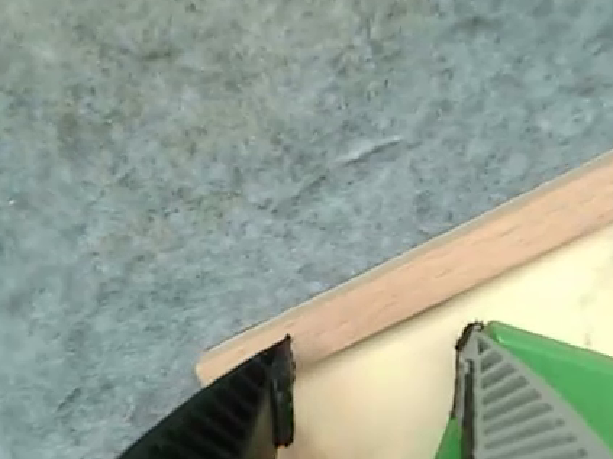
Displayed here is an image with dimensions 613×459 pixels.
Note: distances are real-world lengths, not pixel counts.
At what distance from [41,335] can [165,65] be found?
0.062m

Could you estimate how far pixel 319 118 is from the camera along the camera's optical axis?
0.407 ft

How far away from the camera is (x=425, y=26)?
11.9cm

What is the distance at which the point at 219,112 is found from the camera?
126 mm

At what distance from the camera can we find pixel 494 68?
0.120m

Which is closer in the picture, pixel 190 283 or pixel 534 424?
pixel 534 424

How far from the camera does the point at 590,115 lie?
0.393ft

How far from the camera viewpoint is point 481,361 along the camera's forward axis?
112 mm

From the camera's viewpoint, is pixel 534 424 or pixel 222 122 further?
pixel 222 122

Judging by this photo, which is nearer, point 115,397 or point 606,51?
point 606,51

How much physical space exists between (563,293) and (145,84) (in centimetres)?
8.9

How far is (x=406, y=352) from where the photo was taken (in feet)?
0.425

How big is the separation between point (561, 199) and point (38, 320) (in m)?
0.106

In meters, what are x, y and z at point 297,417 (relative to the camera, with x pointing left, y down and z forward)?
(0.002, 0.039, 0.134)

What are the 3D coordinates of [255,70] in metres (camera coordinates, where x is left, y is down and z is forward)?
(0.009, -0.029, 0.124)

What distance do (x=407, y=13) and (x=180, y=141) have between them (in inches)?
1.91

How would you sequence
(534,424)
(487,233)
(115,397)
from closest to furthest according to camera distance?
(534,424) → (487,233) → (115,397)

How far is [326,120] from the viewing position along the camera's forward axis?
0.124 metres

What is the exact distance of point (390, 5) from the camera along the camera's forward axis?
0.119 m

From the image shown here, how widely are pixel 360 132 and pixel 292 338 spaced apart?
4.1 cm

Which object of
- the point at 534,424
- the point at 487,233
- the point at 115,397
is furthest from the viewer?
the point at 115,397

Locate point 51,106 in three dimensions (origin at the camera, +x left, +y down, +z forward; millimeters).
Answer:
(49, -23, 129)

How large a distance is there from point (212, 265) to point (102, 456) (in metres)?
0.052
